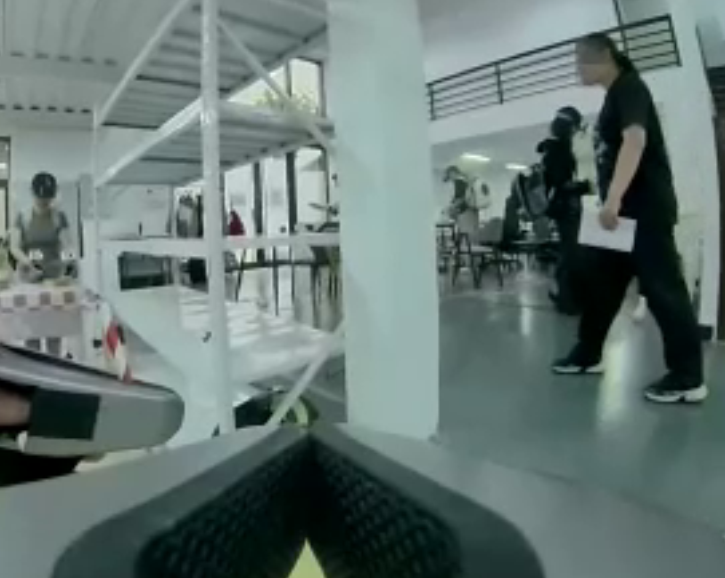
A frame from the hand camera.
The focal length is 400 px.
Tell me which of the surface at (49, 464) and the surface at (354, 389) sits nearer to the lens.
Answer:
surface at (49, 464)
How far is the surface at (378, 343) from me, looking through this camera, in metres?
Answer:
1.32
camera to the surface at (84, 140) distance pls
(Unit: metres)
Answer:
4.59
Find the depth of the surface at (177, 322). (Unit: metres)
Answer:
1.89
Straight-line distance, the surface at (84, 140) to the surface at (49, 464), in metres?
Answer:
6.18
